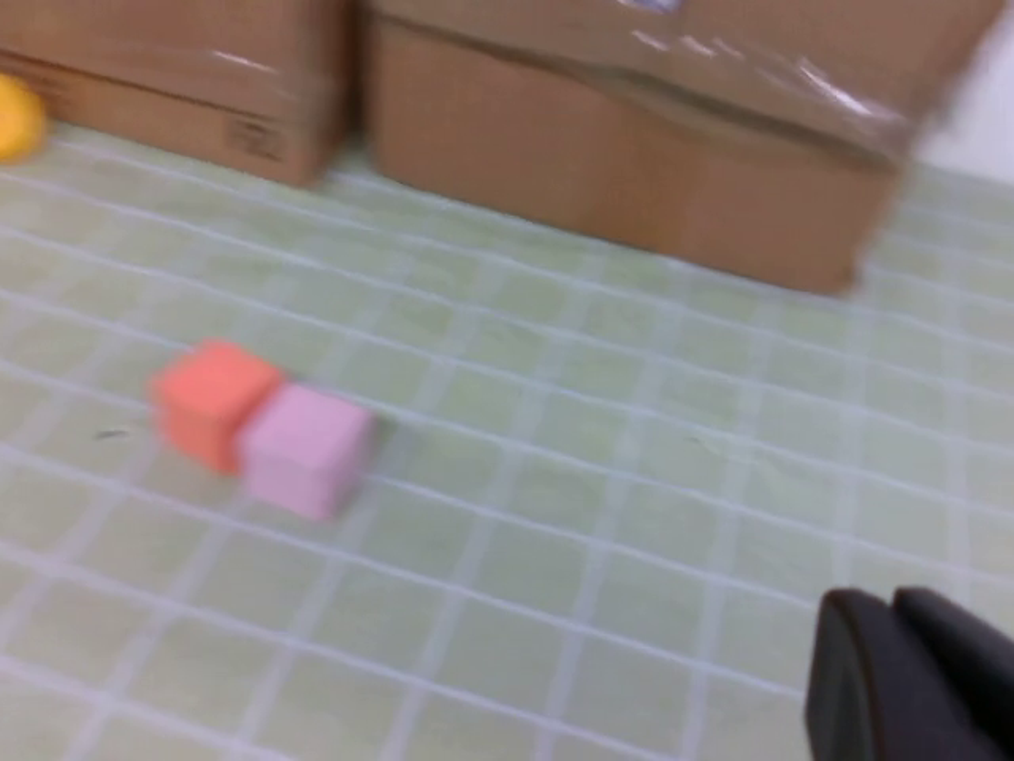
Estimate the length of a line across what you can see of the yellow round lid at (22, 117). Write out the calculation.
Physical size ≈ 4.1 cm
Endpoints: (22, 84), (22, 157)
Size in pixels = 157 - 84 = 73 px
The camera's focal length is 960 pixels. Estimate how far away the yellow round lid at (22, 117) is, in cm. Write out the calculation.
Distance from the camera = focal length · physical size / size in pixels = 960 · 4.1 / 73 = 53.9 cm
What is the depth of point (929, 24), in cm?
39.4
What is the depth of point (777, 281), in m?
0.509
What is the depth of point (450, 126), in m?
0.504
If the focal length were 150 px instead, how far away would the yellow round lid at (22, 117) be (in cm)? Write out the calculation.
Distance from the camera = focal length · physical size / size in pixels = 150 · 4.1 / 73 = 8.4 cm
